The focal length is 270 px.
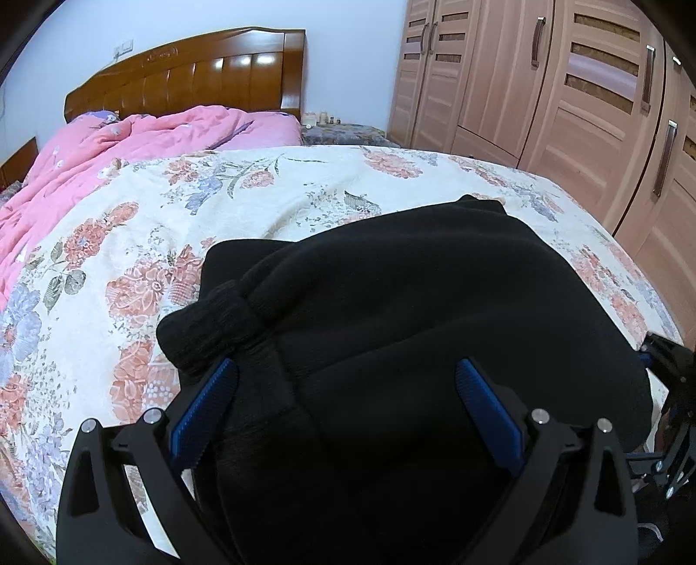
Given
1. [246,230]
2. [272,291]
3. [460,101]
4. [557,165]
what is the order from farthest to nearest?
[460,101]
[557,165]
[246,230]
[272,291]

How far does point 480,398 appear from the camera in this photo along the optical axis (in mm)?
82

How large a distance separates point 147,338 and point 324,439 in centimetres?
14.8

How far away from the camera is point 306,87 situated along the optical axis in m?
1.32

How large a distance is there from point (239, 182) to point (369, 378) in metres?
0.30

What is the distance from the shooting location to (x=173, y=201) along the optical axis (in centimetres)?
28.5

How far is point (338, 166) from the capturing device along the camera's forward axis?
14.13 inches

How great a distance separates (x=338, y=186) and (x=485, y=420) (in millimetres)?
297

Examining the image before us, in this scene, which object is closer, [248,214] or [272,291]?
[272,291]

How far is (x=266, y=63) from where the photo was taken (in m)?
1.05

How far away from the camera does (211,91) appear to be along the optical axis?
1.07 meters

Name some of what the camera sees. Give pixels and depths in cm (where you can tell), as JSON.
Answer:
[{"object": "ribbed cuff", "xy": [205, 326]}, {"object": "pink quilt", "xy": [109, 148]}, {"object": "floral bedspread", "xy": [131, 226], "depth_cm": 24.0}, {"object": "wooden headboard", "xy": [196, 74]}]

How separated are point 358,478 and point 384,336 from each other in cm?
6.4

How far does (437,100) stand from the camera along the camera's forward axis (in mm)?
999

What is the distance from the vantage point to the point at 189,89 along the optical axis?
3.337 ft

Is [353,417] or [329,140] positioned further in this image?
[329,140]

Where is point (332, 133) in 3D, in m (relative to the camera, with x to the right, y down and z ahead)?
(-0.081, -0.845, 1.306)

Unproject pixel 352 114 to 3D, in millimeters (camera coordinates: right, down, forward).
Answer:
(34, -1132, 1505)
